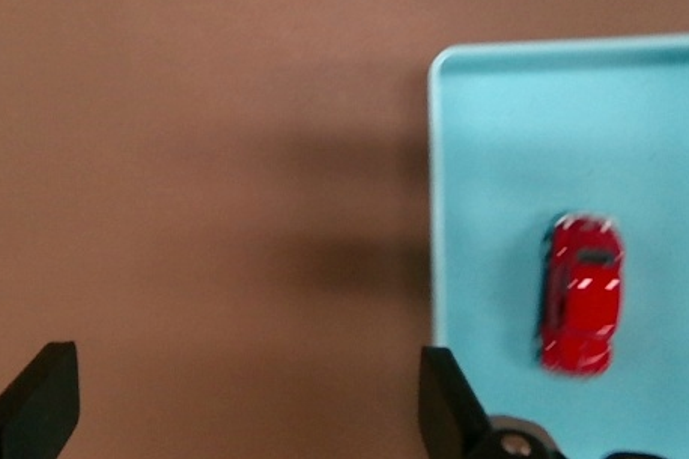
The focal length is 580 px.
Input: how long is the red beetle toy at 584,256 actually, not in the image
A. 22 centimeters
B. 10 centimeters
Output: B.
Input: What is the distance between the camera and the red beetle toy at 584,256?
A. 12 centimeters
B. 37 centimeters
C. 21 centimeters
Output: B.
